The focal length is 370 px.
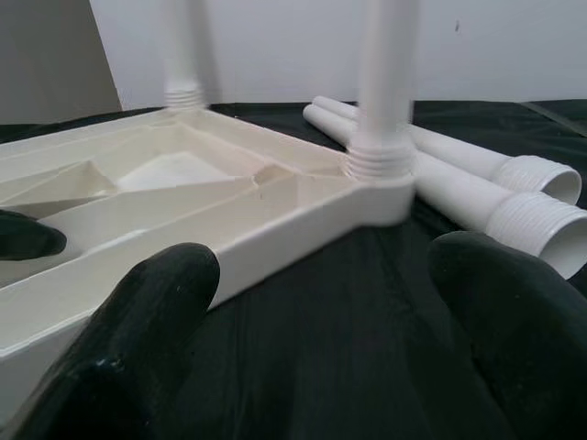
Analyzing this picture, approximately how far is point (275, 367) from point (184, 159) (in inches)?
12.02

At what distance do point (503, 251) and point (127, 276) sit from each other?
7.8 centimetres

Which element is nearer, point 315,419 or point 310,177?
point 315,419

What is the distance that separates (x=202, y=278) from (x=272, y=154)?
0.892 feet

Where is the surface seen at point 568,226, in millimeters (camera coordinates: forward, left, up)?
(212, -157, -7)

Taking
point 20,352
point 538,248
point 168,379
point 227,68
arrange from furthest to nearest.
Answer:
point 227,68, point 538,248, point 20,352, point 168,379

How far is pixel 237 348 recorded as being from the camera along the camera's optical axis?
183mm

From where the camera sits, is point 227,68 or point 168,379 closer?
point 168,379

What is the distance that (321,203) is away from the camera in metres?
0.235

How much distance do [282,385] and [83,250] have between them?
17.8 centimetres

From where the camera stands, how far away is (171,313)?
0.070 meters

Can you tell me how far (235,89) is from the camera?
595mm

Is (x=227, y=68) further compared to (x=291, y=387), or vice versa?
(x=227, y=68)

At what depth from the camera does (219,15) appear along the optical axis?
543mm

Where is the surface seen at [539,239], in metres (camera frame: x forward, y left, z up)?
(0.197, -0.131, -0.013)

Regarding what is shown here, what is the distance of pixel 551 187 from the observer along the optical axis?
0.849 feet

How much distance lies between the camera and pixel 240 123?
394mm

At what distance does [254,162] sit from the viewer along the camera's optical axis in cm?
35.7

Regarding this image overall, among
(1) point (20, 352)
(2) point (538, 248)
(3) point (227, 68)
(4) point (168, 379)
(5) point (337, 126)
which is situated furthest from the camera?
(3) point (227, 68)

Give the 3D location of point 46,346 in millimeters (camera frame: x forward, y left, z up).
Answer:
(142, 94, -50)

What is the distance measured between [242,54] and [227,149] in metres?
0.253

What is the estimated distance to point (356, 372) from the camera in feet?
0.539

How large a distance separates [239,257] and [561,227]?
0.170 m
